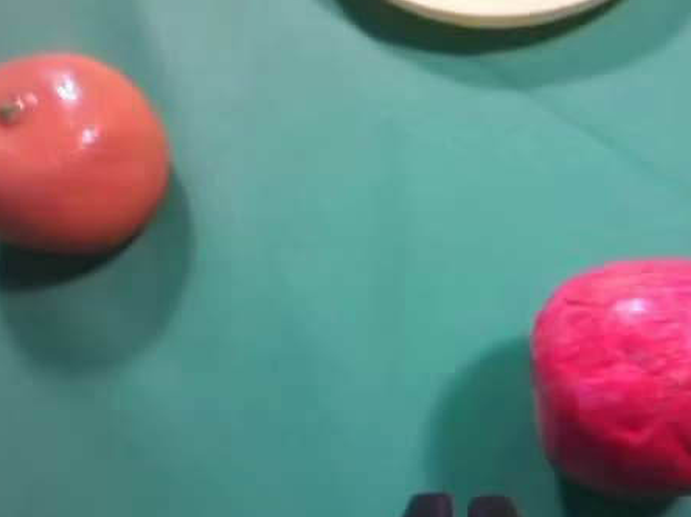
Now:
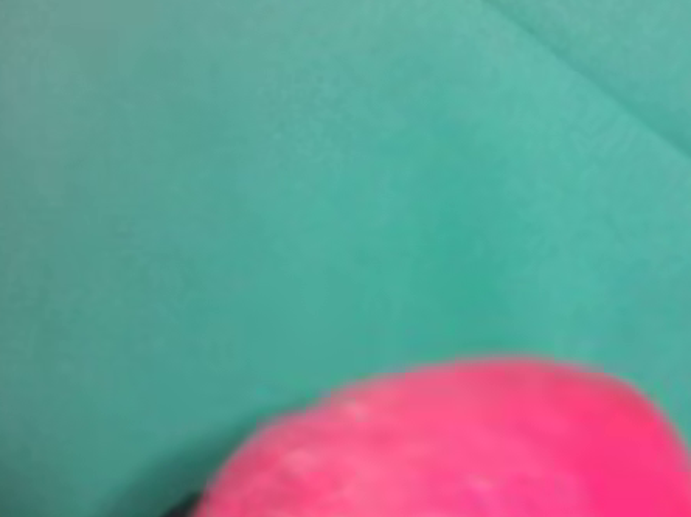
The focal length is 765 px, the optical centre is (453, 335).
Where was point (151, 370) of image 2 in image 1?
[491, 308]
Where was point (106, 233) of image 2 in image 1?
[474, 253]
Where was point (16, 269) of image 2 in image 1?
[437, 268]
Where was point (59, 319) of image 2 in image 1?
[454, 287]
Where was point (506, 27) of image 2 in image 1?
[642, 168]
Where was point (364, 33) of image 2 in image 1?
[581, 173]
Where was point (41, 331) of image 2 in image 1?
[446, 292]
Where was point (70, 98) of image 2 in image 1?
[462, 202]
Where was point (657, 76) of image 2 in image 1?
out of view
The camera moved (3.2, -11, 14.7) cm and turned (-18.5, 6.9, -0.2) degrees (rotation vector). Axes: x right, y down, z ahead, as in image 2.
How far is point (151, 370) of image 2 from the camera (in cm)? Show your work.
Same point in image 1: (491, 308)
Lens distortion: small
Corrected for the turn = (491, 308) rotated by (18.5, -6.9, 0.2) degrees = (398, 48)
Parallax in y = 48 - 370 = -322 px
Pixels from centre = 48 - 335 = -287 px
Depth = (focal length * move down - pixels from centre * move ahead) / parallax = (765 * (-11) - (-287) * 14.7) / (-322) = (-8415 - (-4218.9)) / (-322) = -4196.1 / (-322) = 13.0 cm
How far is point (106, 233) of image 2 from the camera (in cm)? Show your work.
Same point in image 1: (474, 253)
Lens distortion: small
Corrected for the turn = (474, 253) rotated by (18.5, -6.9, 0.2) degrees = (379, -17)
Parallax in x = 379 - 106 = 273 px
Pixels from centre = 379 - 453 = -74 px
Depth = (focal length * move right - pixels from centre * move ahead) / parallax = (765 * 3.2 - (-74) * 14.7) / 273 = (2448 - (-1087.8)) / 273 = 3535.8 / 273 = 13.0 cm
